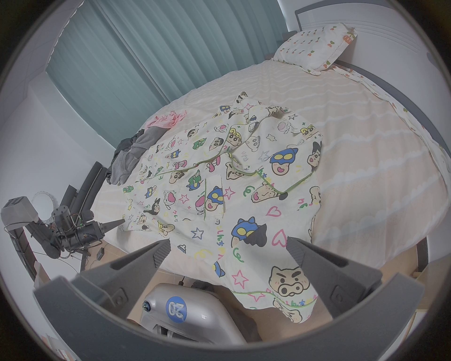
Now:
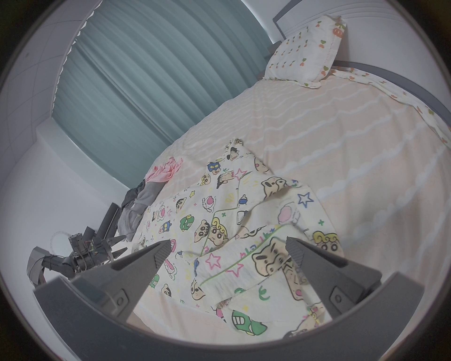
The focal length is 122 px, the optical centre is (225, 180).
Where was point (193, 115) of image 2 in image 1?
[195, 80]
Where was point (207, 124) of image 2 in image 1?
[211, 87]
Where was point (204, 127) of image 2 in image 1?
[209, 89]
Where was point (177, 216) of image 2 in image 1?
[188, 143]
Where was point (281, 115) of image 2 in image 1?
[284, 86]
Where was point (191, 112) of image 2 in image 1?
[194, 77]
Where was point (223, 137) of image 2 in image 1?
[231, 95]
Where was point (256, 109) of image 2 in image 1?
[263, 79]
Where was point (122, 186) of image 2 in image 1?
[108, 146]
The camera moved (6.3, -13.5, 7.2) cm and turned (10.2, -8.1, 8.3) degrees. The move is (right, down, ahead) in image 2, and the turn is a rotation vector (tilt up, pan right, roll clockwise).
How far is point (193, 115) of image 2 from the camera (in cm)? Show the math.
Match in image 1: (195, 80)
Lens distortion: too large to triangulate
Estimated depth ≈ 133.5 cm
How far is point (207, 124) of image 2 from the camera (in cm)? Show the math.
Match in image 1: (211, 87)
Lens distortion: too large to triangulate
Estimated depth ≈ 86.7 cm
